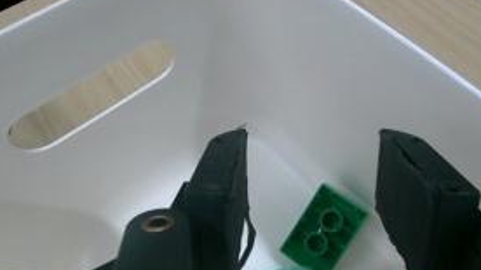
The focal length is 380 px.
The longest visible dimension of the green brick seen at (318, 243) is 5 cm.
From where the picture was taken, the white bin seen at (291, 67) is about 19 cm away.
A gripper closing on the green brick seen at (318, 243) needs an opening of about 3 cm.
